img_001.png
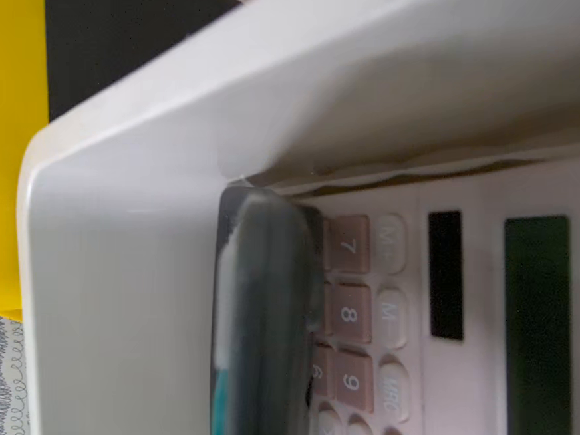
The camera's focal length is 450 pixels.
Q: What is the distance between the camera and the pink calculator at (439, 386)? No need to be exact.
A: 12 cm
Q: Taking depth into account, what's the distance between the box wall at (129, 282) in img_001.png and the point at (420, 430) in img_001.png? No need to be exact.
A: 12 cm
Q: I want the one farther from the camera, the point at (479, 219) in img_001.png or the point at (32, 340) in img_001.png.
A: the point at (32, 340) in img_001.png
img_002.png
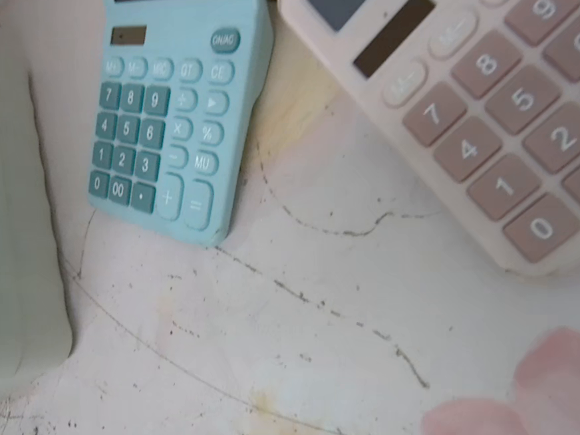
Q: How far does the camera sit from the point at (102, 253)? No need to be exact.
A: 28 cm
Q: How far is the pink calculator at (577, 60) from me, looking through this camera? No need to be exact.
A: 16 cm
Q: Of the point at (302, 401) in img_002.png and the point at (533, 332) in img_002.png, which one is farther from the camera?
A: the point at (302, 401) in img_002.png
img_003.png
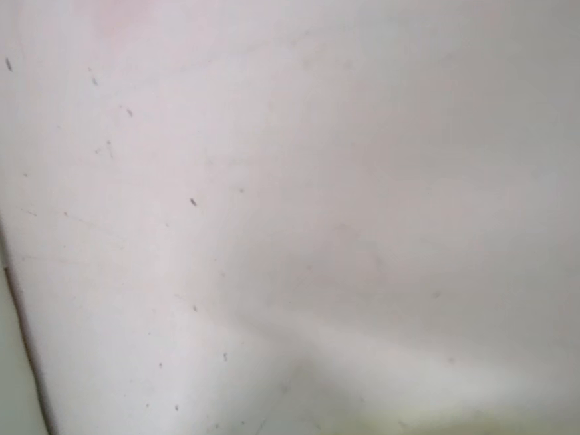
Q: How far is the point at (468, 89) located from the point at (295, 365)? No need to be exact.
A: 6 cm
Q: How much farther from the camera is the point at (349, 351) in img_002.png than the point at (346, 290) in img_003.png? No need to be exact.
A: 11 cm
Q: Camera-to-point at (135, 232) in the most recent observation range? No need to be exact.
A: 12 cm
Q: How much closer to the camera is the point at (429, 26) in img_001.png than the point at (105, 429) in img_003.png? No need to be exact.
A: 9 cm
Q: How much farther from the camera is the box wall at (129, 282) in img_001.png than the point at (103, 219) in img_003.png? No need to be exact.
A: 5 cm
